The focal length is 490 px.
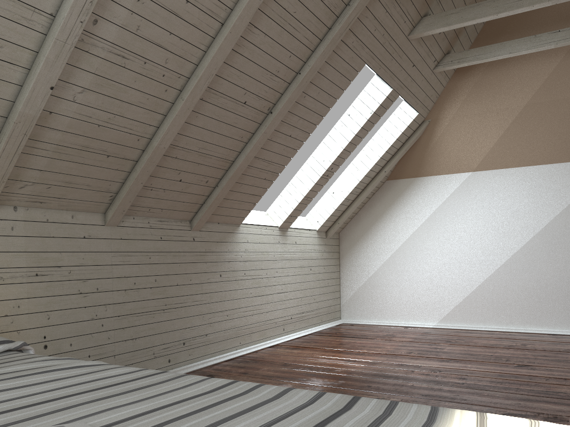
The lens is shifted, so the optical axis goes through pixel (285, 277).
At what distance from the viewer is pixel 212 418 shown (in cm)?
52

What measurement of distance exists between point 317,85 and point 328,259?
6.58 feet

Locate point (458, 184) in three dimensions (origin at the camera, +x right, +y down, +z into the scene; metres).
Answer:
(1.44, -0.76, 4.05)

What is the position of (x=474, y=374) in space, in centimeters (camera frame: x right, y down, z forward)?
(98, 51, 254)

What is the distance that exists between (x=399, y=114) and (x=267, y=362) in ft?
7.21

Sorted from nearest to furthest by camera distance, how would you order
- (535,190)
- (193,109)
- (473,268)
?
(193,109) → (535,190) → (473,268)

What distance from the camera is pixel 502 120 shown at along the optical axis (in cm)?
365

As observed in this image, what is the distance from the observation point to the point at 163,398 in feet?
1.98

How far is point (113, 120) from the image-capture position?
1.89 metres

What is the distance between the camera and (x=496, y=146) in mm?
3785

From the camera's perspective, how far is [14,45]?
1449 mm

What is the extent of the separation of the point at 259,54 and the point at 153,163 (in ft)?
2.18

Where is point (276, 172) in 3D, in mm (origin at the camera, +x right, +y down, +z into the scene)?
(-53, -640, 2998)

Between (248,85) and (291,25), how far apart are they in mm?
315

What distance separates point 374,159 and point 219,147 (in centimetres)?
180

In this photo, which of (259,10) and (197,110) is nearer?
(259,10)

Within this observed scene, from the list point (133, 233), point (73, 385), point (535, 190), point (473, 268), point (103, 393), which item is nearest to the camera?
point (103, 393)

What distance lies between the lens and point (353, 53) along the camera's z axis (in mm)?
2585

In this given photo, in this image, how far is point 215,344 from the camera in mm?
2980

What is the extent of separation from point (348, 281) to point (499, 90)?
198 cm

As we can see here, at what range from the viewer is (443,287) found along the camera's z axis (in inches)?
163

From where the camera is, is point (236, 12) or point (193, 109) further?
point (193, 109)

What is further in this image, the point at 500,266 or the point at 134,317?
the point at 500,266
